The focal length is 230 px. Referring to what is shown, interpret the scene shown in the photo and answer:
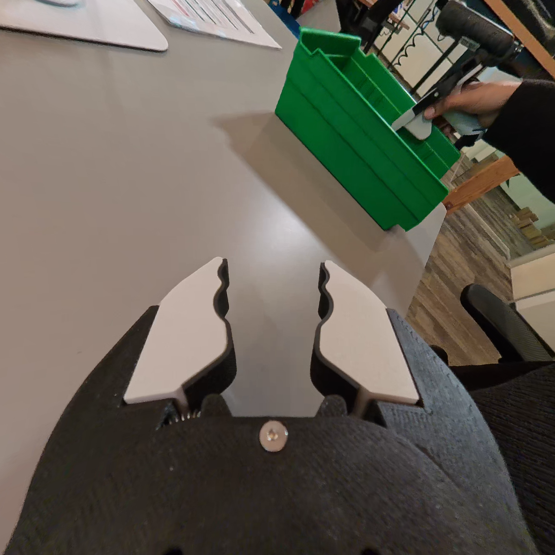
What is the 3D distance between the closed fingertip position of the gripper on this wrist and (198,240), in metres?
0.097

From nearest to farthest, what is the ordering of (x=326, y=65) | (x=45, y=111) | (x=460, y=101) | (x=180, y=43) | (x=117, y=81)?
(x=45, y=111) → (x=117, y=81) → (x=326, y=65) → (x=180, y=43) → (x=460, y=101)

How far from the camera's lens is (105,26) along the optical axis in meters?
0.265

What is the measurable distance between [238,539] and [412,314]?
1808 millimetres

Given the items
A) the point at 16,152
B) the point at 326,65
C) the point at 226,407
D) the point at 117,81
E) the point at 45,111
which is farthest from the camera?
the point at 326,65

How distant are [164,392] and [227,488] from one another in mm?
29

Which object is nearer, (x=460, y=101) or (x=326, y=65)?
(x=326, y=65)

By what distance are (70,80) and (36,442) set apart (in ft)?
0.952

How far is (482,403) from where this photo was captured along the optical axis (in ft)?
0.751

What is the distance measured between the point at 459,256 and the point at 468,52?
1769 millimetres

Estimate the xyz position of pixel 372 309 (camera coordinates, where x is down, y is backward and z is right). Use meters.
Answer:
(0.012, -0.090, 0.036)

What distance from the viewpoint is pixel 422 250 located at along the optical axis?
423 mm

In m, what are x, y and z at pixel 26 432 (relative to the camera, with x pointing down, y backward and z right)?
(0.076, -0.114, -0.123)

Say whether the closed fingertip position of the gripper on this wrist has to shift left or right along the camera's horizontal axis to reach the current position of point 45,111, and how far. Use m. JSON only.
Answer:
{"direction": "left", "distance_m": 0.188}

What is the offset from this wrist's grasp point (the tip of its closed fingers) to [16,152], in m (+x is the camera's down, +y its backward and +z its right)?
(-0.080, -0.023, -0.185)

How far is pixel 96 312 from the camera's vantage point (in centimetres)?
14.9

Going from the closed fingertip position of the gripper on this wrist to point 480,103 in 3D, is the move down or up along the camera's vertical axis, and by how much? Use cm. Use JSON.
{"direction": "up", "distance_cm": 25.9}

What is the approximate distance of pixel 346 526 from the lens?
0.128ft

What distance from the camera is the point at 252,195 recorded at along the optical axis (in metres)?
0.268

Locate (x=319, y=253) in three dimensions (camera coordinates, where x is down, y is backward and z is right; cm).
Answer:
(-2.8, -28.0, 5.1)

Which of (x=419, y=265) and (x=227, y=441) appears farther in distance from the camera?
(x=419, y=265)

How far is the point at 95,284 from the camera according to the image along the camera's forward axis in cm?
15.5

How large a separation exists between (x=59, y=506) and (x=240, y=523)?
0.114 ft

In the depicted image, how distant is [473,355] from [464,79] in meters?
1.976

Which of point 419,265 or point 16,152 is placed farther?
point 419,265

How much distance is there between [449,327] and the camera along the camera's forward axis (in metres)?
1.727

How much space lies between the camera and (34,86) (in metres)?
0.195
